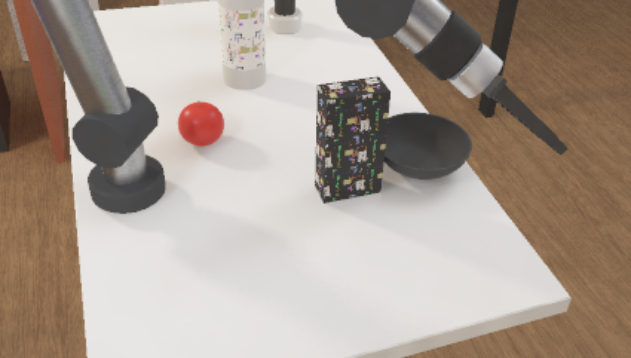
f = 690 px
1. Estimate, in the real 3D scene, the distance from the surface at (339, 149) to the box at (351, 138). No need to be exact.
about 2 cm
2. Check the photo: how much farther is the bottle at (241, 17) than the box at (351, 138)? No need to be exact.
about 21 cm
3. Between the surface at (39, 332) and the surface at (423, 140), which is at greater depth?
the surface at (39, 332)
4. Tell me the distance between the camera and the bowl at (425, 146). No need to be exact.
about 111 cm
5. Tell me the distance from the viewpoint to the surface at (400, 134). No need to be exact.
about 111 cm
